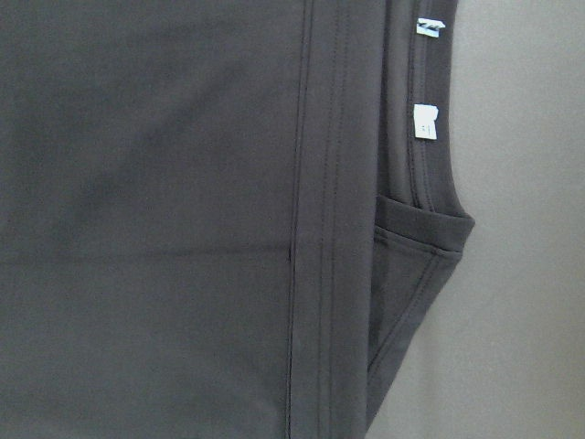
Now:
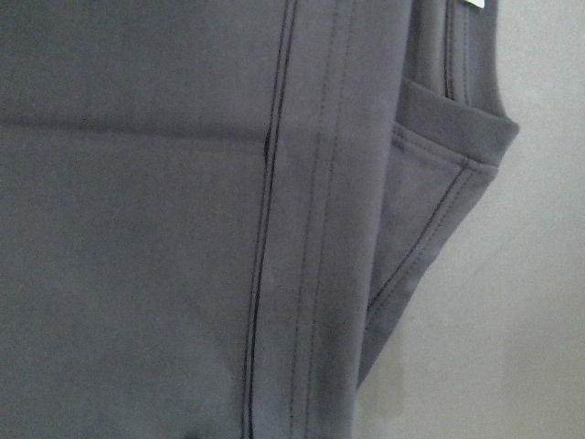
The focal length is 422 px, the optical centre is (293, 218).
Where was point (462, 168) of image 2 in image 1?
[432, 255]
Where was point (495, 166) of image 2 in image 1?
[459, 252]
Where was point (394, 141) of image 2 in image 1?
[379, 240]
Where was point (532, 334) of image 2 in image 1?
[514, 379]
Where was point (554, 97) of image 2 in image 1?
[507, 192]
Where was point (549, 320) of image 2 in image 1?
[529, 368]
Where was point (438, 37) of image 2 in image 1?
[402, 166]
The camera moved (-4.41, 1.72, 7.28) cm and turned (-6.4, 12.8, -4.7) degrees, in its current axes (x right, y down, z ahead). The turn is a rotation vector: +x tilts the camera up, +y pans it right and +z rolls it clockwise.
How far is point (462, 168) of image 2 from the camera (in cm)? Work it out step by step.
In image 1: (432, 255)
Lens distortion: small
With the camera's turn undone = (432, 255) rotated by (6.4, -12.8, 4.7) degrees = (331, 214)
Disparity in x = 331 - 462 = -131 px
Pixels from centre = 331 - 293 = 38 px
Depth = (focal length × move right - pixels from centre × move ahead) / disparity = (422 × (-4.41) - 38 × 7.28) / (-131) = (-1861.02 - 276.64) / (-131) = -2137.66 / (-131) = 16.3 cm
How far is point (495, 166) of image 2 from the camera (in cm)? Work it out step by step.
In image 1: (459, 252)
Lens distortion: small
With the camera's turn undone = (459, 252) rotated by (6.4, -12.8, 4.7) degrees = (356, 213)
Disparity in x = 356 - 495 = -139 px
Pixels from centre = 356 - 293 = 63 px
Depth = (focal length × move right - pixels from centre × move ahead) / disparity = (422 × (-4.41) - 63 × 7.28) / (-139) = (-1861.02 - 458.64) / (-139) = -2319.66 / (-139) = 16.7 cm
